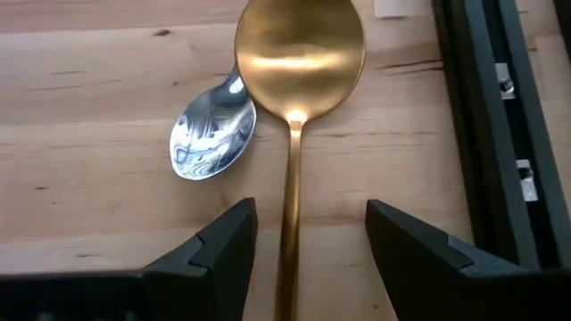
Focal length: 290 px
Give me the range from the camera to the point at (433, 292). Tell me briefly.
The distance between the lens and the point at (433, 292) is 0.067 m.
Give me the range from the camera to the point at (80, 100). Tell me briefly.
The distance between the lens and the point at (80, 100) is 0.118 m.
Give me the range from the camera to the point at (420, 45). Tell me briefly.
The distance between the lens and the point at (420, 45) is 0.122 m.
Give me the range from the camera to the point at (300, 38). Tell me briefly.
The distance between the lens and the point at (300, 38) is 0.110 m.
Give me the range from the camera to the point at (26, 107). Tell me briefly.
The distance between the lens and the point at (26, 107) is 0.117 m.
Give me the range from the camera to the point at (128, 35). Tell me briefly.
The distance between the lens and the point at (128, 35) is 0.123 m.
